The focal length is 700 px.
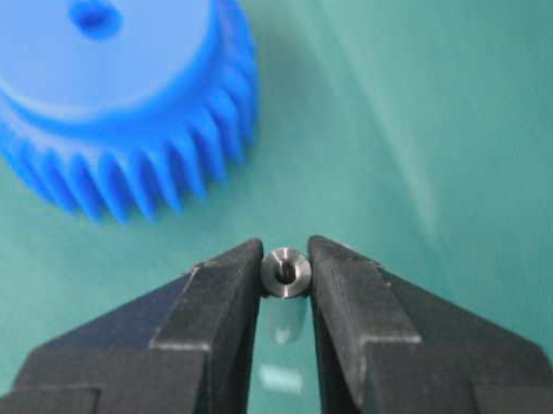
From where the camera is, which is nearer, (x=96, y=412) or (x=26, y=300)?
(x=96, y=412)

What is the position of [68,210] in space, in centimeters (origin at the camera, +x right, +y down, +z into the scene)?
(-6.6, 0.1, 22.2)

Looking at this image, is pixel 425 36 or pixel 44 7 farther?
pixel 425 36

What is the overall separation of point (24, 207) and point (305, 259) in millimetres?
118

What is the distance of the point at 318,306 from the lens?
0.137 m

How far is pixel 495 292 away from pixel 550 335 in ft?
0.063

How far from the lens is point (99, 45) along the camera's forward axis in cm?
20.2

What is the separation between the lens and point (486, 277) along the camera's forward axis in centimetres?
20.7

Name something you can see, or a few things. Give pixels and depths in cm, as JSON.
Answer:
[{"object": "shaft", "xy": [286, 272], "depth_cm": 14.5}]

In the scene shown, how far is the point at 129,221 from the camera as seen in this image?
22.1 centimetres

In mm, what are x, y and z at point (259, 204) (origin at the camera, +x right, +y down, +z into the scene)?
(-5, -1, 222)

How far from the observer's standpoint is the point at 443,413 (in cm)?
7.8

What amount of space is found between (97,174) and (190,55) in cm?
4.3

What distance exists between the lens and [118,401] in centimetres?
7.8

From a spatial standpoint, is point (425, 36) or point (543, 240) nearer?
point (543, 240)

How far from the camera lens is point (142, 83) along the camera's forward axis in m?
0.197

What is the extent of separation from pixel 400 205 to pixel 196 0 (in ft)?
0.287

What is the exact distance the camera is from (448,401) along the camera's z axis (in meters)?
0.079
